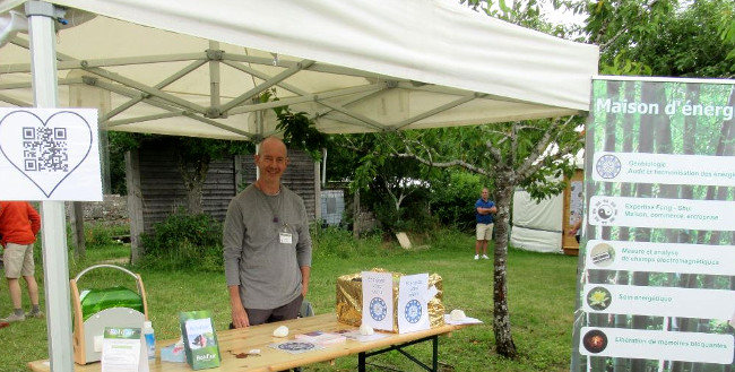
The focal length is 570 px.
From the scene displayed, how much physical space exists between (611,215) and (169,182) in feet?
27.8

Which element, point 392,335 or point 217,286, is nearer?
point 392,335

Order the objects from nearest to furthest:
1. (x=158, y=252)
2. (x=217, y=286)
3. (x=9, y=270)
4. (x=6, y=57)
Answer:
1. (x=6, y=57)
2. (x=9, y=270)
3. (x=217, y=286)
4. (x=158, y=252)

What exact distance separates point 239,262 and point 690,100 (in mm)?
2447

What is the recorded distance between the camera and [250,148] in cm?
938

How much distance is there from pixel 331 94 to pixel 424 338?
1730 millimetres

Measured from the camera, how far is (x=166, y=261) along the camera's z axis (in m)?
9.10

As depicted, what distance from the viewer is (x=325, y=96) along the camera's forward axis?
12.7 ft

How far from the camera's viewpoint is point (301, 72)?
387cm

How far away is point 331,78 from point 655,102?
2.04 metres

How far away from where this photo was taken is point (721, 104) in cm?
266

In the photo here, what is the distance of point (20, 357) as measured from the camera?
4.84 metres

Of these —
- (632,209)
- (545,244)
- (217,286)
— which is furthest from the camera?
(545,244)

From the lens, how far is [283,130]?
404cm

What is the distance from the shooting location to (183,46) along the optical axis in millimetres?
3762

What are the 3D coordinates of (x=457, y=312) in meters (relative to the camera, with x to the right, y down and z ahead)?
(0.53, 0.74, 3.34)

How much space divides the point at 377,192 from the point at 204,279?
5361mm

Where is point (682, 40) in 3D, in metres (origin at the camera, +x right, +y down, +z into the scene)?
(4.77, -2.21, 8.64)

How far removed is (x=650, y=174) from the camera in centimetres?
265

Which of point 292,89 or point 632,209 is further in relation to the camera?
point 292,89

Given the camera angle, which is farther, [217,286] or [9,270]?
[217,286]

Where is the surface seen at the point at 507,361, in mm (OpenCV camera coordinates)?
(1184, 1486, 4836)

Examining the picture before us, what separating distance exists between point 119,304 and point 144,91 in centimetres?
158
